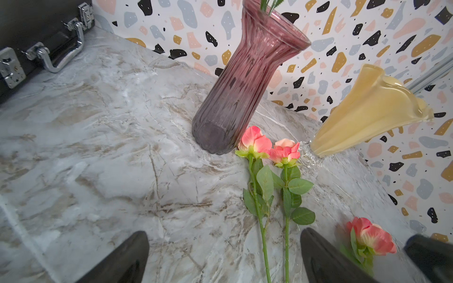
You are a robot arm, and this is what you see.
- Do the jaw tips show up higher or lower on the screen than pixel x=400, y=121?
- lower
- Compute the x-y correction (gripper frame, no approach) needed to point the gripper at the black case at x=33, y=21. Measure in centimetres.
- left 27.3cm, then up 13.7cm
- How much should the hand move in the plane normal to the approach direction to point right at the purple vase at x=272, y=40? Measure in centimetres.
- right 5.5cm, then up 10.7cm
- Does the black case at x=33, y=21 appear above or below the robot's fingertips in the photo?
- above
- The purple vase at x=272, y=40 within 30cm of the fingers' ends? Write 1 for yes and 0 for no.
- 1
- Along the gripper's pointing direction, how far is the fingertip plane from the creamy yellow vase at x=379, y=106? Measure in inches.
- 9.1in
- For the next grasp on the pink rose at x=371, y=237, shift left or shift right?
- right
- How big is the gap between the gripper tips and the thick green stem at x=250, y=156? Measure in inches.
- 9.6in
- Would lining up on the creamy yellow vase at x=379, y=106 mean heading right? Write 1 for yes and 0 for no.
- 1
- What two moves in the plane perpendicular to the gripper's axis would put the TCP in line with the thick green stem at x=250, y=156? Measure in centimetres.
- right 5.6cm, then down 7.8cm
